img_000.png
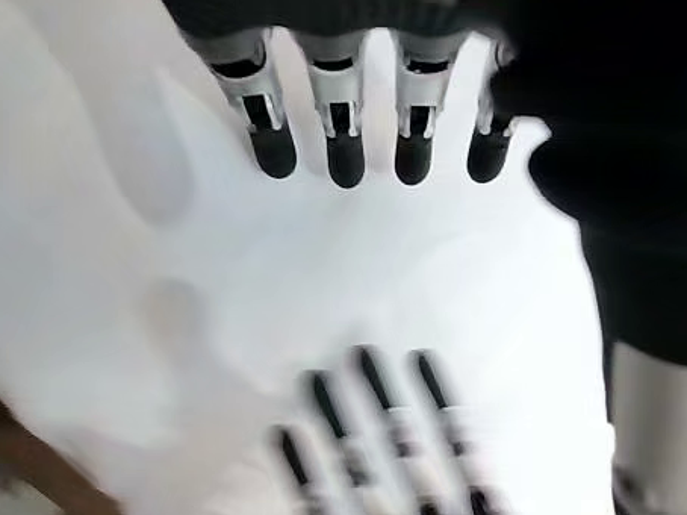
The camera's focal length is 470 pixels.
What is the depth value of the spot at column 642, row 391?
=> 7.9 cm
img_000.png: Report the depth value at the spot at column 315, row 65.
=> 14.2 cm
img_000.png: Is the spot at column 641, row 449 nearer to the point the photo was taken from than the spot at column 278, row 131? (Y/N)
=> Y
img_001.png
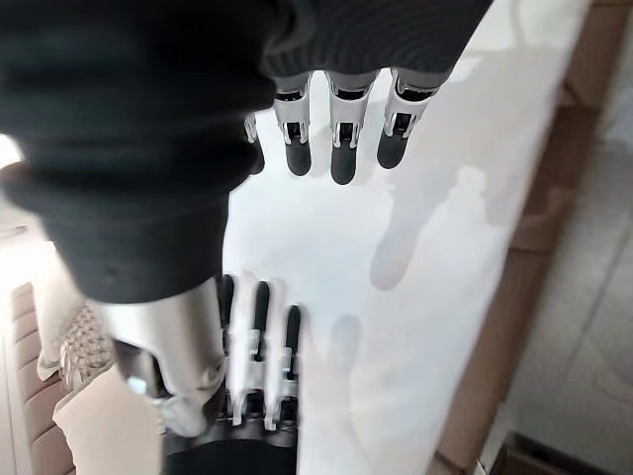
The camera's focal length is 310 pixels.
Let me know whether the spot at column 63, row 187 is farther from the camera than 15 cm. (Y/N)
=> N
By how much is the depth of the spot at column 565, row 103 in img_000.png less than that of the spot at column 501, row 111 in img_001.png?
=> 13.7 cm
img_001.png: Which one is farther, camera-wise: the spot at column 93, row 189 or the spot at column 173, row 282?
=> the spot at column 173, row 282
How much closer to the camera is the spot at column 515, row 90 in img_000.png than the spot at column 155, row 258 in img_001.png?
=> 2.0 cm
